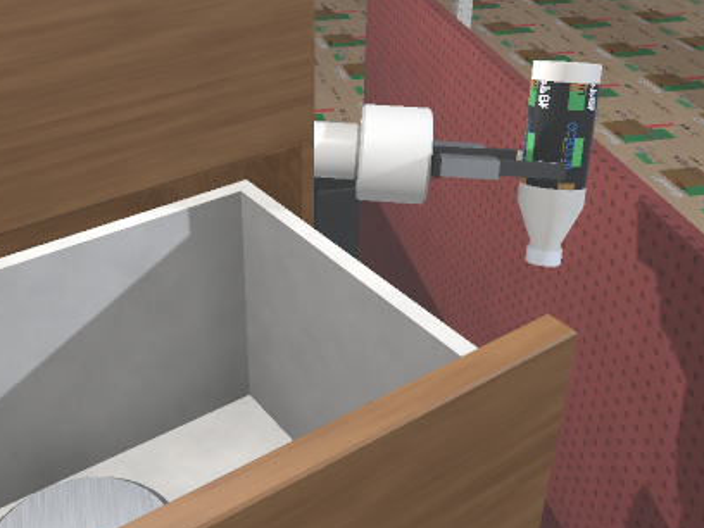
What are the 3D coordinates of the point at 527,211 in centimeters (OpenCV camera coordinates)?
(15.0, -4.6, 77.0)

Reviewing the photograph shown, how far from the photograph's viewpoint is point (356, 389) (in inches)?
14.94

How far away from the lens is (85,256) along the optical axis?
37.0 cm

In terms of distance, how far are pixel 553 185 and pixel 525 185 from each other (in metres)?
0.025

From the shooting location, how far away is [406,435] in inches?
9.61

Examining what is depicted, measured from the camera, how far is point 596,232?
35.03 inches

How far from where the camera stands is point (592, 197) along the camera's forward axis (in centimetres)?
88.7

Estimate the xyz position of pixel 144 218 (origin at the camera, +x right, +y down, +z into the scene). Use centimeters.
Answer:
(-9.2, -2.0, 38.4)

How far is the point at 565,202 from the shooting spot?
2.472ft

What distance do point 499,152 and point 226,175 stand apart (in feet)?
1.343

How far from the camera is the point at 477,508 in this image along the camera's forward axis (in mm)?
289

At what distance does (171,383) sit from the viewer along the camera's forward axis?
437 mm

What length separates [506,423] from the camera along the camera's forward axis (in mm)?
275

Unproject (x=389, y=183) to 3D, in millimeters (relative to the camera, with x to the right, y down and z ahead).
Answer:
(31, -67, 740)

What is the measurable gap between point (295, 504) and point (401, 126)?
1.765ft
